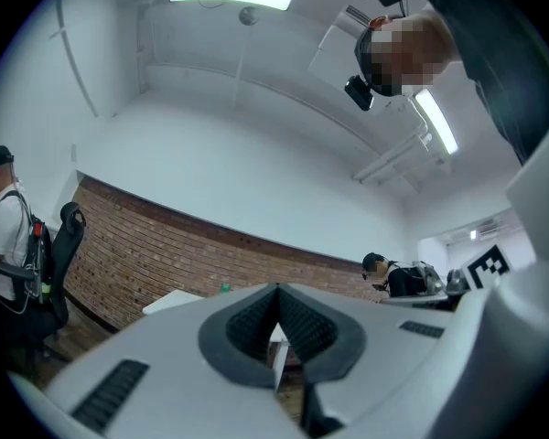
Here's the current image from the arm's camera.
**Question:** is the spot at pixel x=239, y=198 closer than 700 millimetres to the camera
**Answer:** no

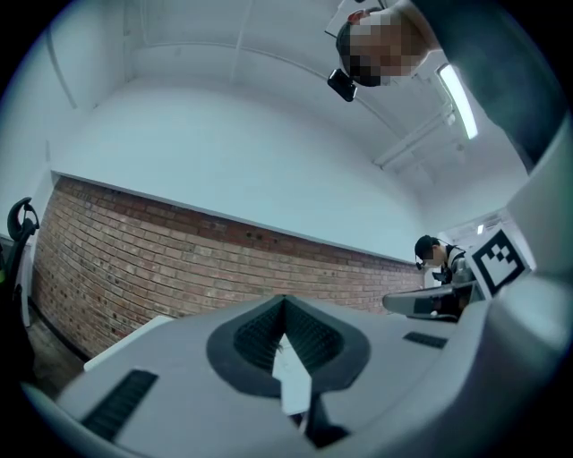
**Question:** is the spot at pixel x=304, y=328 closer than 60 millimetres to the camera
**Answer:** no

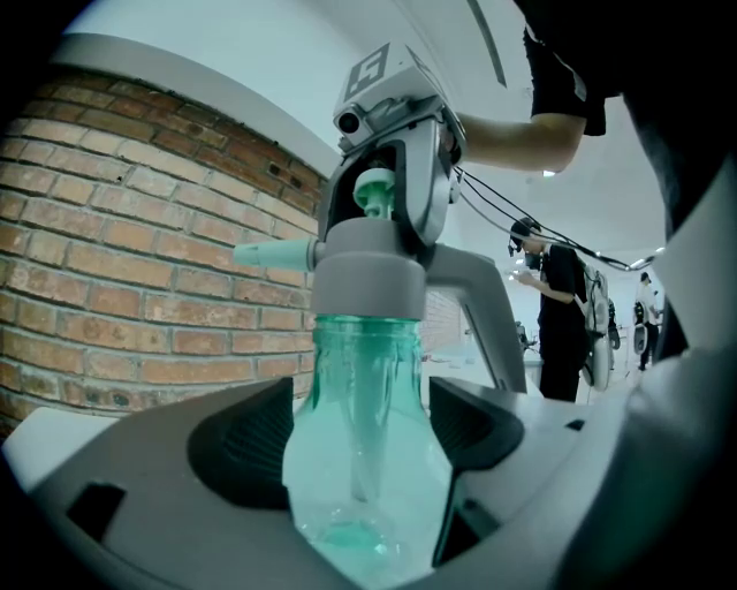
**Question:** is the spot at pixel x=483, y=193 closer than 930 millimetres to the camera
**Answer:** no

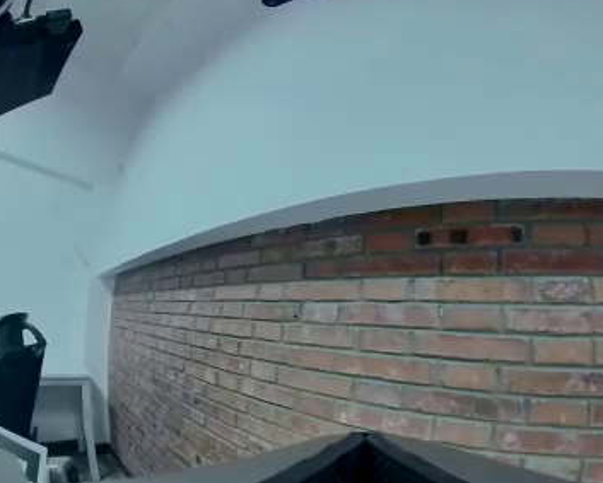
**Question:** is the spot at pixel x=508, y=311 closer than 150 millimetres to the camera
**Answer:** no

